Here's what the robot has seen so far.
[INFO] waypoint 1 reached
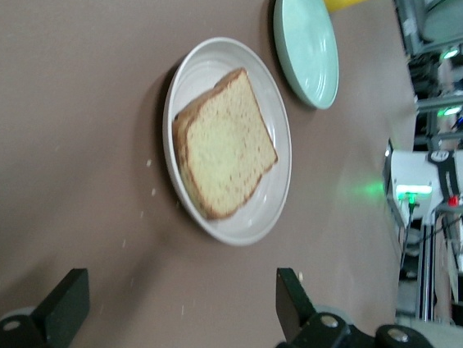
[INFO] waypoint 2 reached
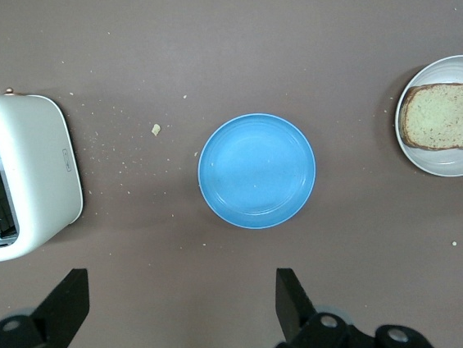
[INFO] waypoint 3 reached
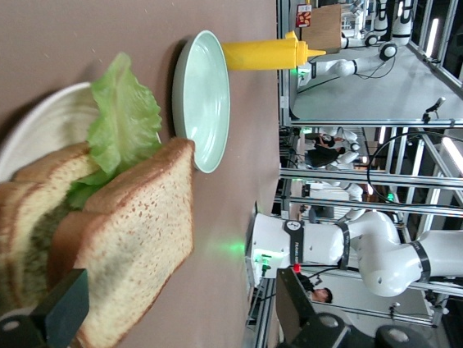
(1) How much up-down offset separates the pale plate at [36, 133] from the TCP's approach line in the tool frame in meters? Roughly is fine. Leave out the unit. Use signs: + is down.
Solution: -0.07
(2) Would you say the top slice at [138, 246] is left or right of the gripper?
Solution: left
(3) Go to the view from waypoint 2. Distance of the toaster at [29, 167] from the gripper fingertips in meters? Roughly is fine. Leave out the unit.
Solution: 0.34
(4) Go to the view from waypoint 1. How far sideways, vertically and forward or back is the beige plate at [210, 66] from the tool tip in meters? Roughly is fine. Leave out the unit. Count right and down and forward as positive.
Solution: (0.02, -0.14, 0.16)
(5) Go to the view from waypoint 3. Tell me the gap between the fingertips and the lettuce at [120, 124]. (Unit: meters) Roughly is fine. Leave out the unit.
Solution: 0.12
